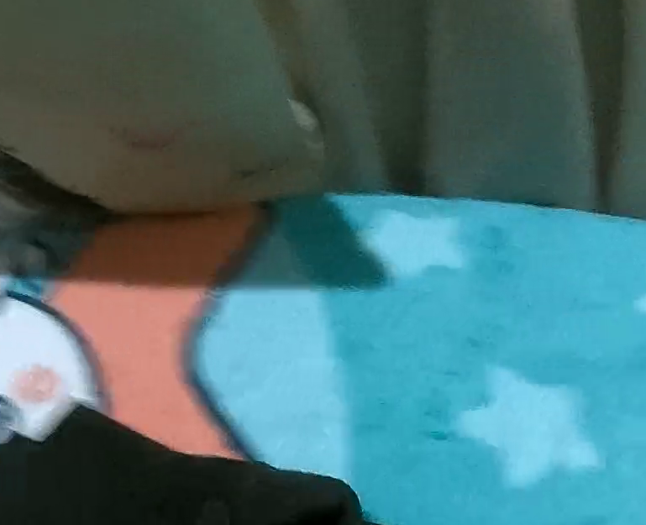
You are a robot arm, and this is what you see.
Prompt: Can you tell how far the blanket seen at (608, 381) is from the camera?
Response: Approximately 0.179 m.

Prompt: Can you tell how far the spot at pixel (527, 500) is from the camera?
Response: Approximately 0.156 m.

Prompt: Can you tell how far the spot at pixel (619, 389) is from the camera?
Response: Approximately 0.176 m.

